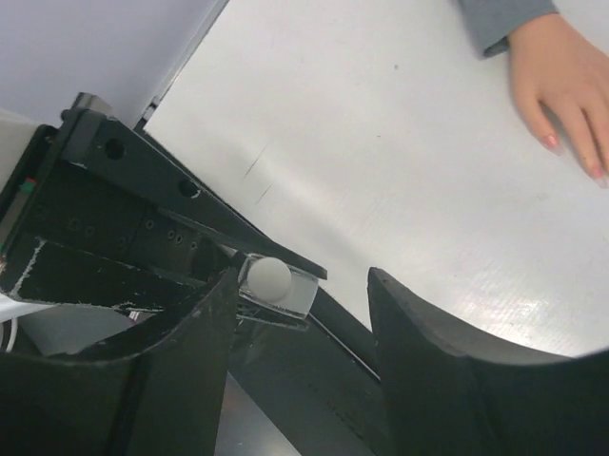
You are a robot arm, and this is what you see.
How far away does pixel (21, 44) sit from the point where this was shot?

~0.468 metres

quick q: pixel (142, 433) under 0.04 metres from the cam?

no

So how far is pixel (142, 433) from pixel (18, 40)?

~0.589 metres

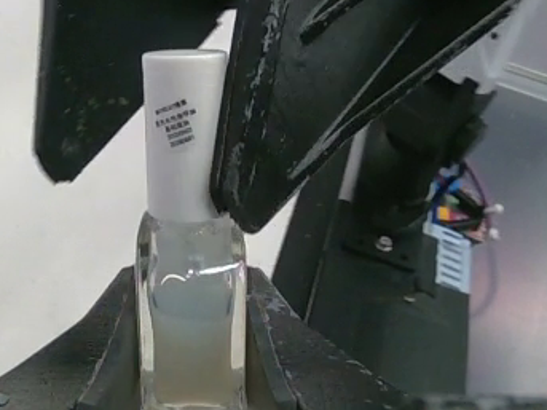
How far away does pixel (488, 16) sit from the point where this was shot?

~0.143 metres

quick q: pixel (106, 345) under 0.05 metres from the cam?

no

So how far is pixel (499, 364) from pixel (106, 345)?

~0.489 metres

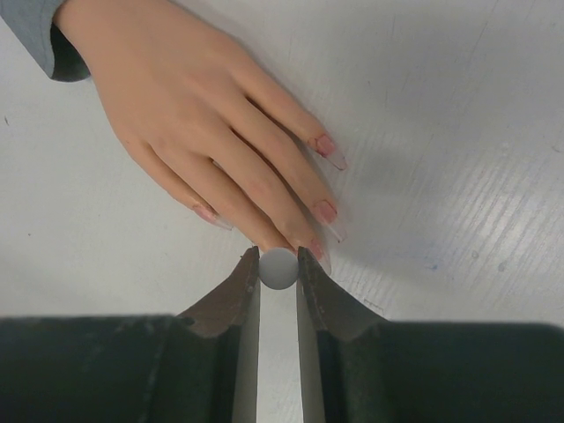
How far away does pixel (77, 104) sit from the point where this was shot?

~0.232 metres

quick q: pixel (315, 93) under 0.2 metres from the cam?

yes

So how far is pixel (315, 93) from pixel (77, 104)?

~0.168 metres

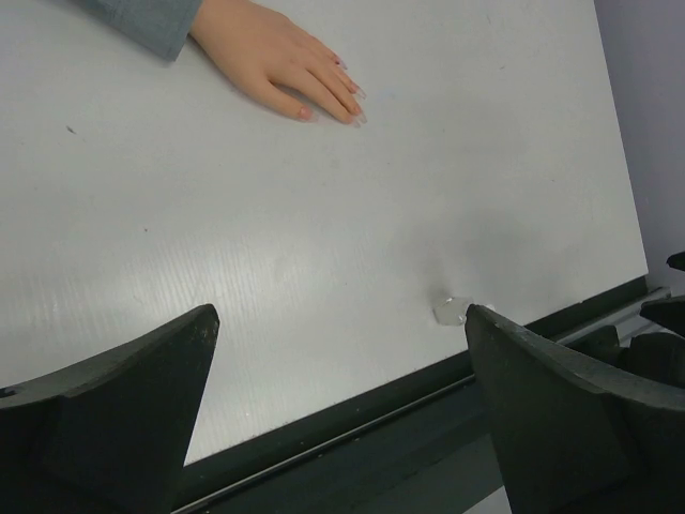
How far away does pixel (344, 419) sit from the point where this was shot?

~0.405 metres

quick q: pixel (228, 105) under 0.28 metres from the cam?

no

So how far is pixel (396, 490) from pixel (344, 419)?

~0.095 metres

